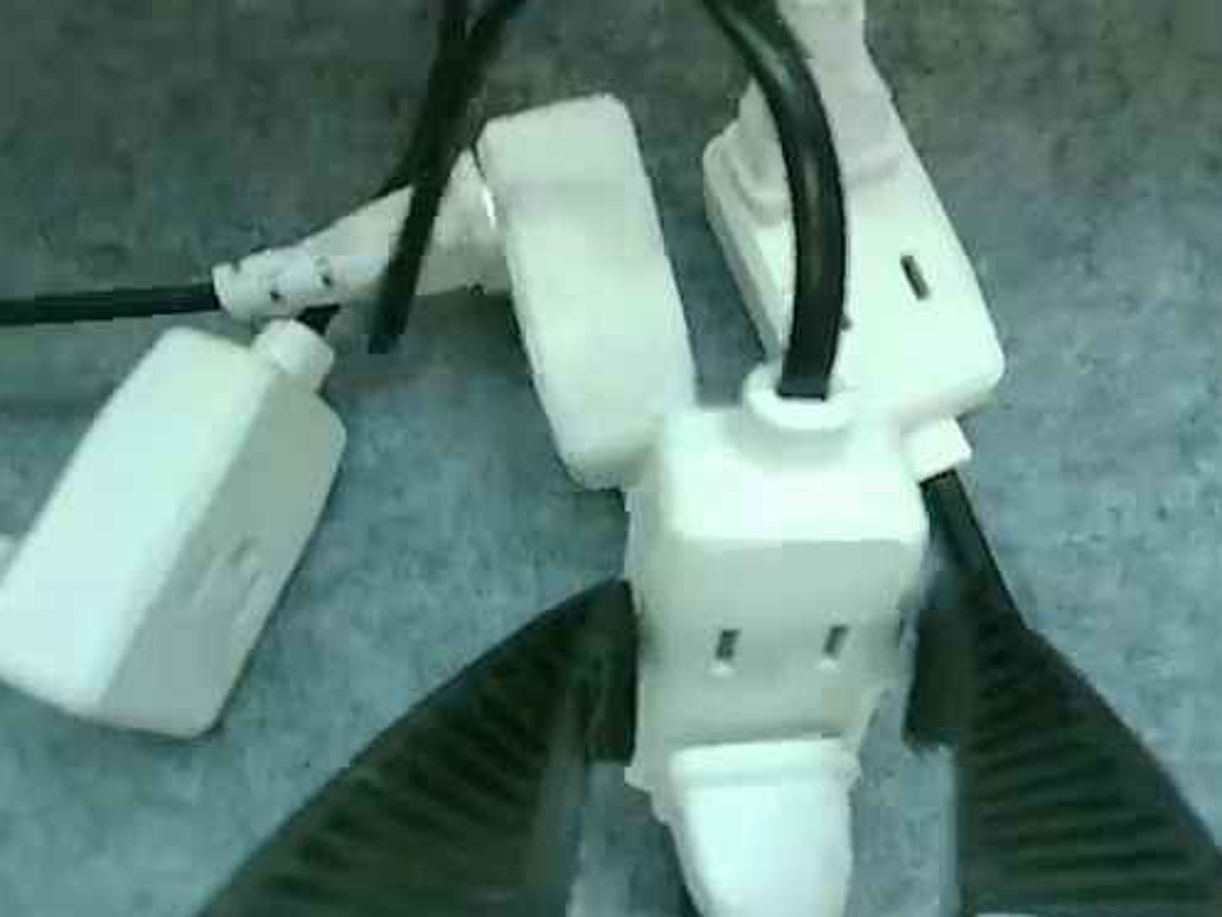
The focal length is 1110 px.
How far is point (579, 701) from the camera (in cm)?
10.6
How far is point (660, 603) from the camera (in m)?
0.116
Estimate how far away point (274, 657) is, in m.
0.165
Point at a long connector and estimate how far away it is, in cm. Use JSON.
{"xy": [583, 293], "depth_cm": 14.5}
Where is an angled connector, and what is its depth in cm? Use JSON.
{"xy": [151, 524], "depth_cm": 14.0}
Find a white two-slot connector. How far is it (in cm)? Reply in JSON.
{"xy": [778, 524], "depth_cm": 11.1}
